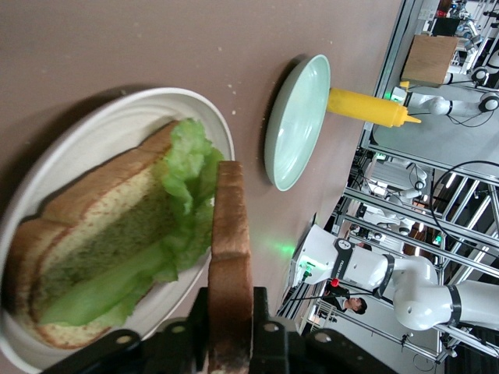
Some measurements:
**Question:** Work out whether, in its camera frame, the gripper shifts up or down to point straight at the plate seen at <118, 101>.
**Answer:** up

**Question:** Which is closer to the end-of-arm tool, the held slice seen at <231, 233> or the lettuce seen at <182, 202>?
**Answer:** held slice

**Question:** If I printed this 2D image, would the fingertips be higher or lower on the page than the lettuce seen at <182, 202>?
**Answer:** lower

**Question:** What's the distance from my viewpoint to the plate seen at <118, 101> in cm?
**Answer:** 16

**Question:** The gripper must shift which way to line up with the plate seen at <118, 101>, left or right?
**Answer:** left

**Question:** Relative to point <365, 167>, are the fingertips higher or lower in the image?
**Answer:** lower

